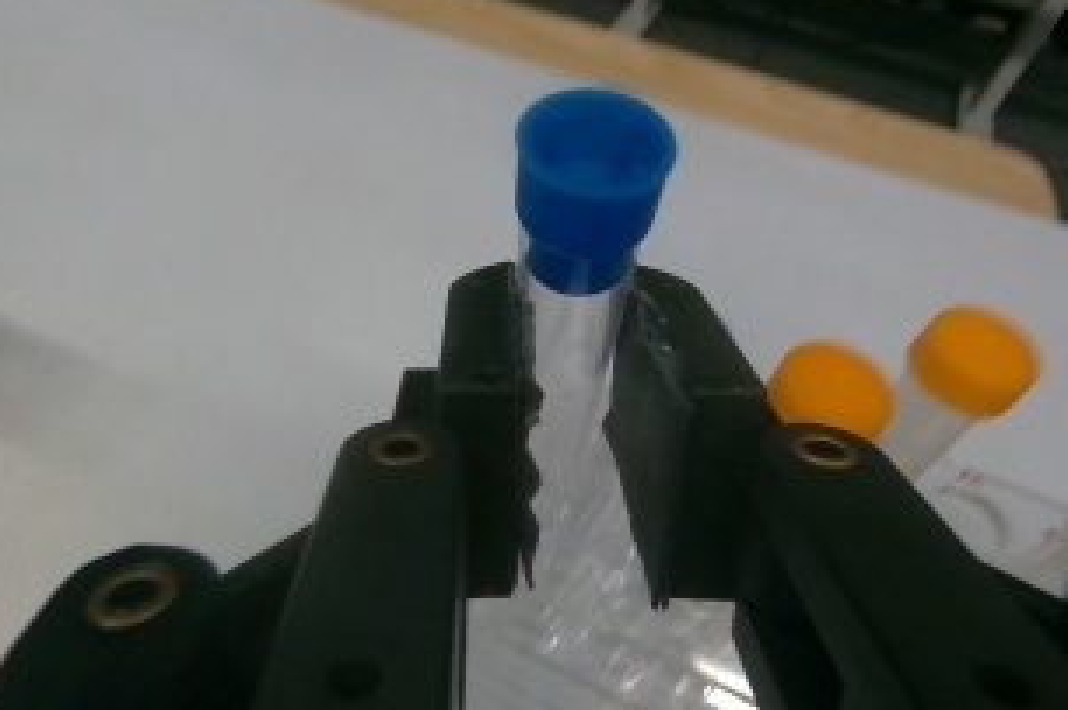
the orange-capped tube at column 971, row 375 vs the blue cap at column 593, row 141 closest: the blue cap
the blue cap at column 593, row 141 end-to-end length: 2.1 cm
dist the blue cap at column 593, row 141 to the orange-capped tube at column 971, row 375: 11.2 cm
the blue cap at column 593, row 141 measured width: 1.3 cm
